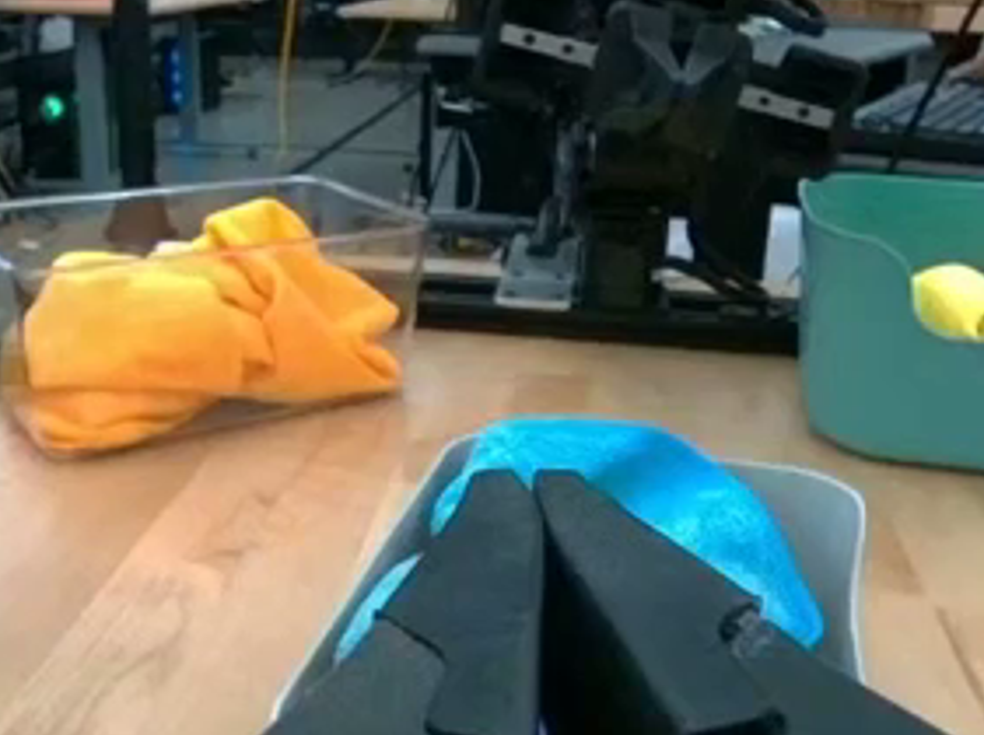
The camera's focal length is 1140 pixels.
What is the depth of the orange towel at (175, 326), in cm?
60.1
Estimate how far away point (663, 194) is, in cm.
73.6
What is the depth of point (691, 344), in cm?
74.9
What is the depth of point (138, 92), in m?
4.372
